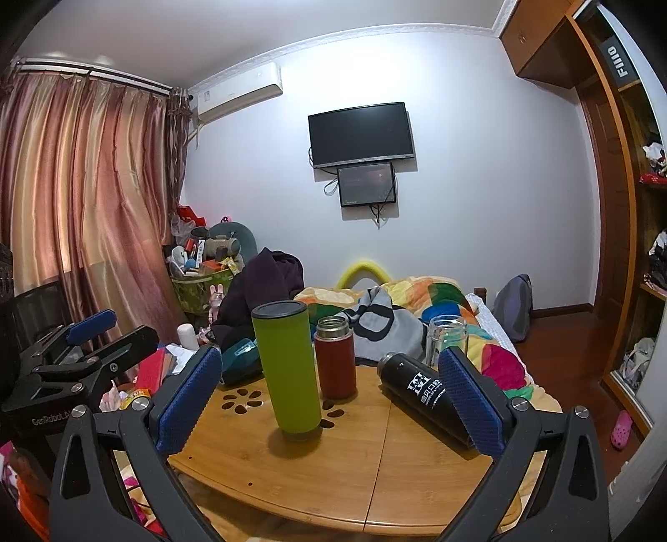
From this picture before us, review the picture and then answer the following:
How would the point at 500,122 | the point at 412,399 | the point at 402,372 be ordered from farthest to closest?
the point at 500,122
the point at 402,372
the point at 412,399

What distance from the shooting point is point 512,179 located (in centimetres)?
147.5

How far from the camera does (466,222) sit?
65.69 inches

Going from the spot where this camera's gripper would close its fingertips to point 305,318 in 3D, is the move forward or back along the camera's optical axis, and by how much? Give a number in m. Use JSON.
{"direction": "forward", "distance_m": 0.152}

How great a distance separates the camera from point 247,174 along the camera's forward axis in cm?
202.0

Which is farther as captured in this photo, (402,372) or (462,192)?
(462,192)

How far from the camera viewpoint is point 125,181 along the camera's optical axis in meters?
1.516

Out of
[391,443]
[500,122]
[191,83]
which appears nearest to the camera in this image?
[391,443]

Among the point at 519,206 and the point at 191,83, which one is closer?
the point at 519,206

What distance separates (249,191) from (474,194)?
71.29 inches

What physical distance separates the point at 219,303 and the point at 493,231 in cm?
191.0

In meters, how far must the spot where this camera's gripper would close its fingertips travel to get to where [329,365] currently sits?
0.264

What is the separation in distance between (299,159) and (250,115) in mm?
678

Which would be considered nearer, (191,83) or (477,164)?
(477,164)

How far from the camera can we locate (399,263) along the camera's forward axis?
189.0cm

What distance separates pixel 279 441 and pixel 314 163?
6.081 ft

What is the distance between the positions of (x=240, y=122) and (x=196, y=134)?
0.559 metres

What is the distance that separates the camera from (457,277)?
178.8cm

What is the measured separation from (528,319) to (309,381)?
1856 millimetres

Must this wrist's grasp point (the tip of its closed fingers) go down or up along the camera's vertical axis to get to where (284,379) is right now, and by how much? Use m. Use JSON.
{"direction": "down", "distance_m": 0.081}

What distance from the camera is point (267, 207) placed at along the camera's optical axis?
80.65 inches

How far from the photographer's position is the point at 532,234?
1.526m

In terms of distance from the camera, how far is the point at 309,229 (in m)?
2.008

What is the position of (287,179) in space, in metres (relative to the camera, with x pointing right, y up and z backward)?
(-0.317, 0.779, -1.947)

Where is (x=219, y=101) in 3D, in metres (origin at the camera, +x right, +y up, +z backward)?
(-0.971, 1.580, -1.772)

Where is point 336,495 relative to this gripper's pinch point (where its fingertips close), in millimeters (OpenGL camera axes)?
(9, -193, -70)

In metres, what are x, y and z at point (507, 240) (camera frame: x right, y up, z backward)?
(1.367, 0.275, -1.603)
